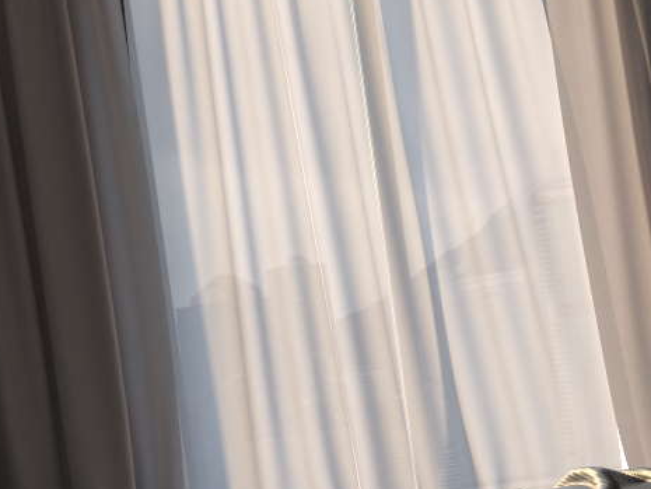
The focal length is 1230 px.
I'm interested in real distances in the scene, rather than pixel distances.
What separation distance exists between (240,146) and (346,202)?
390 mm

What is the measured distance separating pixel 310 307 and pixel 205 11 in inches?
40.1

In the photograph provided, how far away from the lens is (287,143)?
13.2 ft

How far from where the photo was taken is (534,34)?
169 inches

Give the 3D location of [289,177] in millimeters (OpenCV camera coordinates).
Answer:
(-115, -218, 4043)

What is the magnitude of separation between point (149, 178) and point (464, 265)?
1.09 m

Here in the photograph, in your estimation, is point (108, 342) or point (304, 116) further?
point (304, 116)

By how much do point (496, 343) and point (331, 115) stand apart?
965 mm

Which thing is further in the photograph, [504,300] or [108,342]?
[504,300]

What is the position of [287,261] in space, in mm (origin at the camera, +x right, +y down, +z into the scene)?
(-122, 56, 4080)

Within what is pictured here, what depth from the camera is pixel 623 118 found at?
4.25m

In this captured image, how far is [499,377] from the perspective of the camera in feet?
13.8

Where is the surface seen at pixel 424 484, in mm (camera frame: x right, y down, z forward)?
(342, 825, 4211)

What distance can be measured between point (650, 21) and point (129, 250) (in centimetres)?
199

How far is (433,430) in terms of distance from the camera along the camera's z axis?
13.7ft

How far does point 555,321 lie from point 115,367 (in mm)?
1534

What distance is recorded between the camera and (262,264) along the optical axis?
4037 mm

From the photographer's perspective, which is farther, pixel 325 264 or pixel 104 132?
pixel 325 264

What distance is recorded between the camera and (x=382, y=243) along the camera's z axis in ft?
13.8

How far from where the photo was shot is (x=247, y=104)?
159 inches

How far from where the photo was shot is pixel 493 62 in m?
4.27
